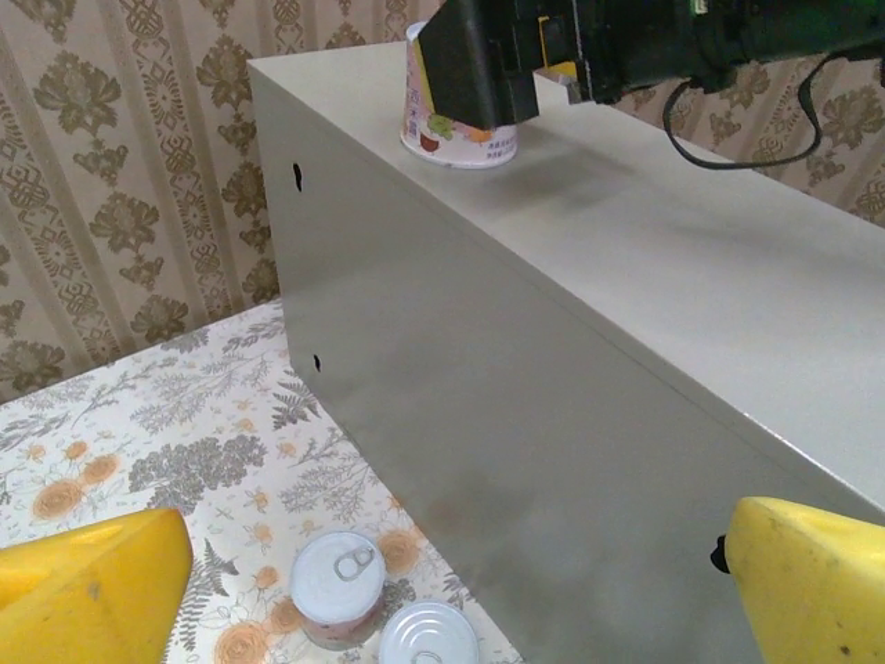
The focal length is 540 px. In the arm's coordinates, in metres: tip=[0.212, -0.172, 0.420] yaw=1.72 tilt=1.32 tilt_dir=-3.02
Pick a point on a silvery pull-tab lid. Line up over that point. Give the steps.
Silvery pull-tab lid: pixel (429, 632)
Where the gripper would land: (436, 649)
Gap right in the picture: about 0.012 m
Gap up in the picture: about 0.108 m
Picture right, in the arm's axes = (cos(yaw), sin(yaw)) = (cos(1.72), sin(1.72)) = (-0.149, 0.989)
Picture up, in the arm's axes = (-sin(yaw), cos(yaw)) = (-0.989, -0.149)
Move = gap right * picture right + gap up * picture up = 0.012 * (-0.149, 0.989) + 0.108 * (-0.989, -0.149) = (-0.109, -0.004) m
New position = tip + move = (0.212, -0.172) + (-0.109, -0.004) = (0.103, -0.176) m
Distance to move = sqrt((-0.109)^2 + (-0.004)^2) = 0.109 m
Lined up before moving (within 0.02 m)? 0.109 >= 0.02, so no
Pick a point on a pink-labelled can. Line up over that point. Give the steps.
Pink-labelled can: pixel (339, 573)
Where the gripper would land: (436, 649)
Gap right in the picture: about -0.060 m
Gap up in the picture: about 0.150 m
Picture right, in the arm's axes = (cos(yaw), sin(yaw)) = (cos(1.72), sin(1.72)) = (-0.149, 0.989)
Picture up, in the arm's axes = (-sin(yaw), cos(yaw)) = (-0.989, -0.149)
Move = gap right * picture right + gap up * picture up = -0.060 * (-0.149, 0.989) + 0.150 * (-0.989, -0.149) = (-0.139, -0.082) m
New position = tip + move = (0.212, -0.172) + (-0.139, -0.082) = (0.073, -0.254) m
Distance to move = sqrt((-0.139)^2 + (-0.082)^2) = 0.161 m
Lined up before moving (within 0.02 m)? 0.161 >= 0.02, so no
